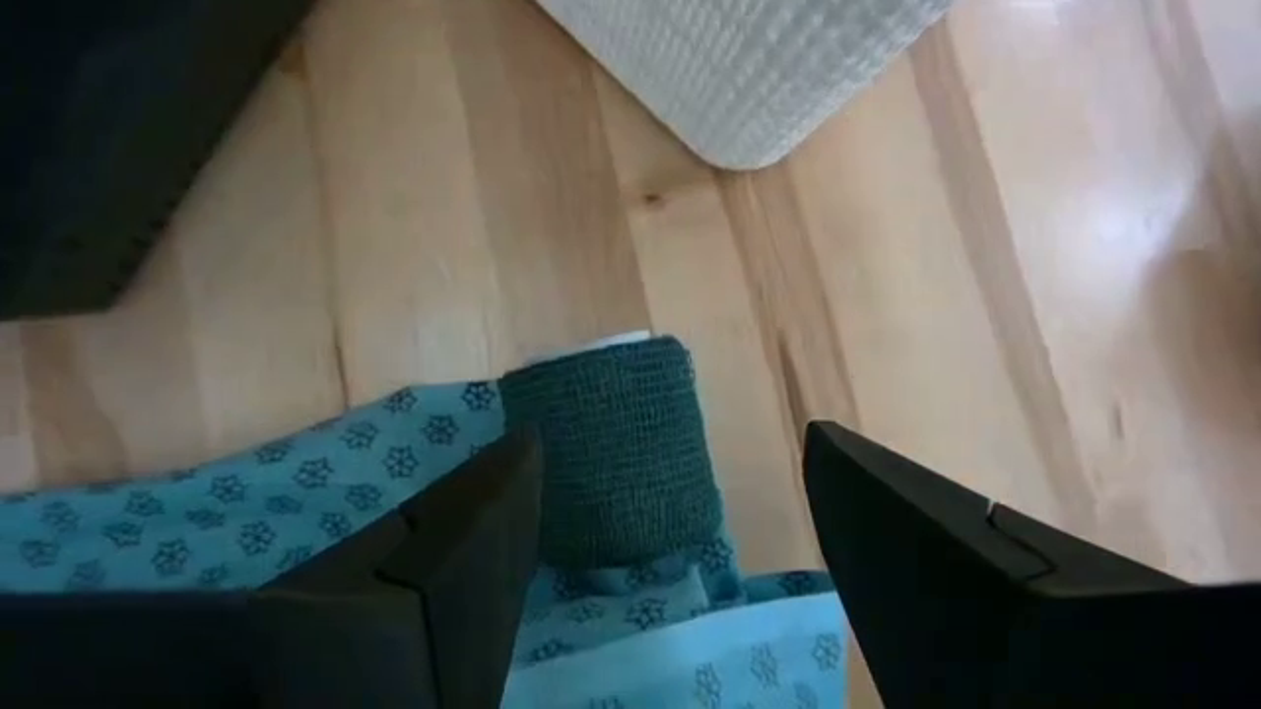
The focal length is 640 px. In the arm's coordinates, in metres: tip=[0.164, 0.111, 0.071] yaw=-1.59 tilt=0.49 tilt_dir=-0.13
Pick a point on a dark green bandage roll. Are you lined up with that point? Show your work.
Dark green bandage roll: at (615, 451)
Spot straight below the gripper: (654, 454)
Offset right in the image ≈ -0.009 m
Offset up in the image ≈ 0.001 m
Image right, in the arm's axes = (cos(yaw), sin(yaw)) = (cos(-1.59), sin(-1.59)) = (-0.019, -1.000)
Image up, in the arm's axes = (-sin(yaw), cos(yaw)) = (1.000, -0.019)
Move = offset right * image right + offset up * image up = -0.009 * (-0.019, -1.000) + 0.001 * (1.000, -0.019) = (0.001, 0.009) m
Target = tip + move = (0.164, 0.111) + (0.001, 0.009) = (0.165, 0.120) m
Length of the move = sqrt(0.001^2 + 0.009^2) = 0.009 m
Lined up (within 0.02 m)? 0.009 < 0.02, so yes
